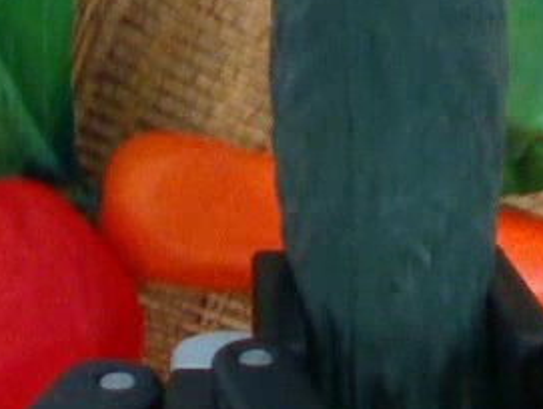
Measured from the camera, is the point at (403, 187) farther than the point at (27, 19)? no
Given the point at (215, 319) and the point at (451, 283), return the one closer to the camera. the point at (451, 283)
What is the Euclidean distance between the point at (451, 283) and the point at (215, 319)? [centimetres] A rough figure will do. approx. 18 cm
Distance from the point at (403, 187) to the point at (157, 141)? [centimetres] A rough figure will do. approx. 16 cm
